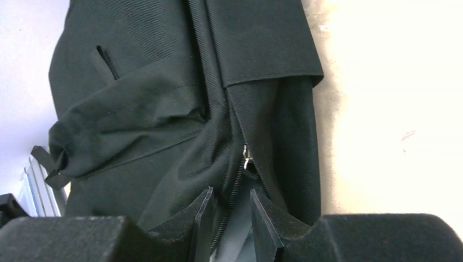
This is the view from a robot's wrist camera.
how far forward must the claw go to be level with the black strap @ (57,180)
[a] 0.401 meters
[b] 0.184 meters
[b] 0.184 meters
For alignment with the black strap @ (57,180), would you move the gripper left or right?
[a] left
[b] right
[a] left
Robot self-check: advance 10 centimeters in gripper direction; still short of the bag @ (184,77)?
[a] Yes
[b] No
[b] No
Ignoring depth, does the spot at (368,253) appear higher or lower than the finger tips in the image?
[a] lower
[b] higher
[a] lower
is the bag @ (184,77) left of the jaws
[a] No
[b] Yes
[b] Yes
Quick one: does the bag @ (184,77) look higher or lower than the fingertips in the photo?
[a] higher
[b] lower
[a] higher
